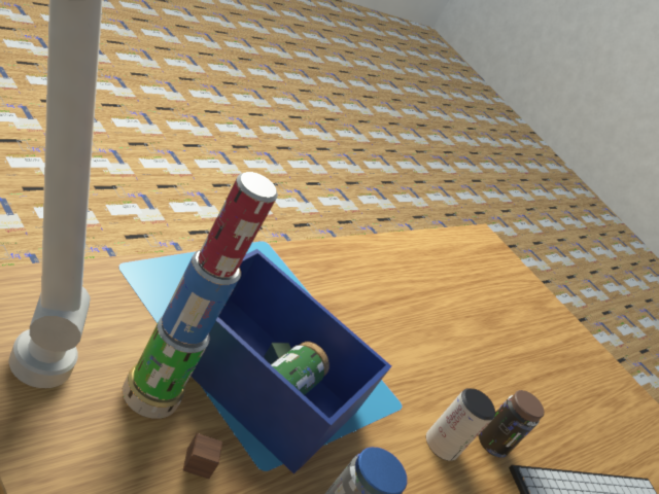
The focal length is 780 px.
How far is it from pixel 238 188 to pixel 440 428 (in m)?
0.622

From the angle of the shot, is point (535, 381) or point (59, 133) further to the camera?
point (535, 381)

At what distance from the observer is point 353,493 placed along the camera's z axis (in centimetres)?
102.3

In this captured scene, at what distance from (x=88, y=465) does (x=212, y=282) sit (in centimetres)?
29.0

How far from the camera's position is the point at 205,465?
1051 mm

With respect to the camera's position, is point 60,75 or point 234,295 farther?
point 234,295

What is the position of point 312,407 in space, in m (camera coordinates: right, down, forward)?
(-0.024, 0.225, 1.092)

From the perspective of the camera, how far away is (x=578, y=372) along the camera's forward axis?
1.751 metres

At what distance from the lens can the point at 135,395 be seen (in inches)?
42.50

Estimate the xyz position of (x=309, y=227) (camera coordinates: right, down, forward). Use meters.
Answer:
(-0.076, -0.072, 2.953)

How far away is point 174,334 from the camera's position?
102.2cm

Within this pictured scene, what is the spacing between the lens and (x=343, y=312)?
1.505 meters

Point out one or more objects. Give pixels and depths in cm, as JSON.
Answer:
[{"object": "jar", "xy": [512, 423], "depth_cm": 134.3}, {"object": "block", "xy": [203, 456], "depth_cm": 104.5}, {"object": "can", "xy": [197, 303], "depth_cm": 98.8}]

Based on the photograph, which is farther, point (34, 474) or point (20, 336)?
point (20, 336)

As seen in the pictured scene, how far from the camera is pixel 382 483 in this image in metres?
1.017

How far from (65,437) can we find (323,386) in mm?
450

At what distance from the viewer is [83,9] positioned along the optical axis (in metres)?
0.758

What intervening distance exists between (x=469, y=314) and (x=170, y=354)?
86.0 cm
